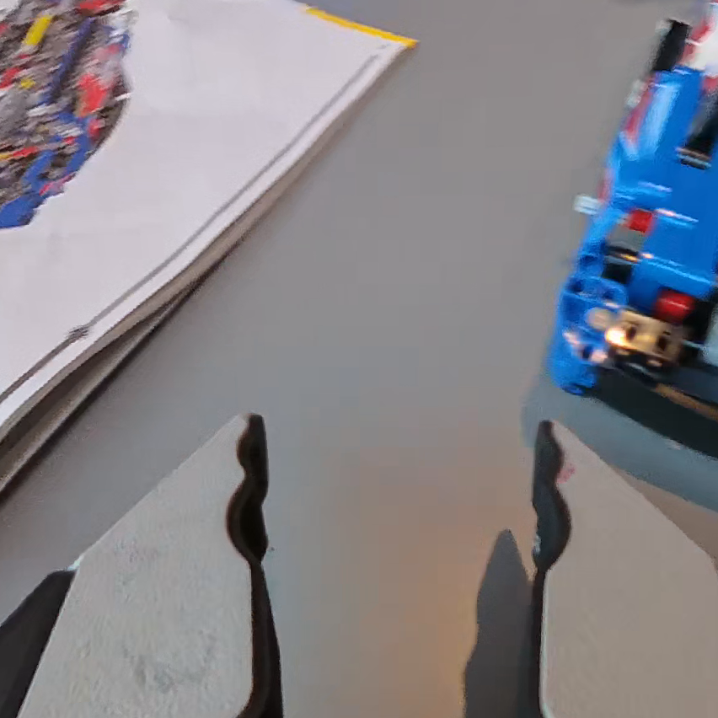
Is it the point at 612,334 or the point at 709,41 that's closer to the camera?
the point at 612,334

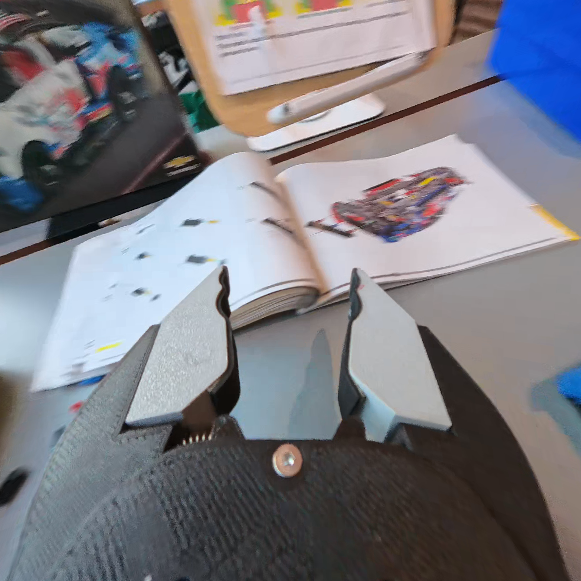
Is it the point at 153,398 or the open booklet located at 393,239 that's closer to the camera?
the point at 153,398

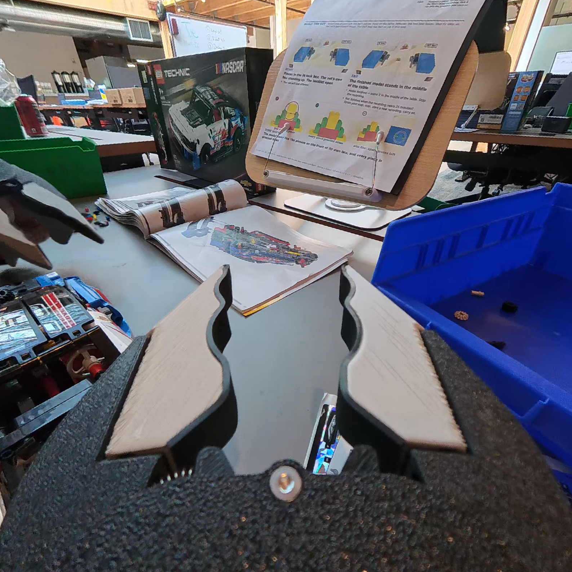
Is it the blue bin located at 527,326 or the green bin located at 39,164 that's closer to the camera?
the blue bin

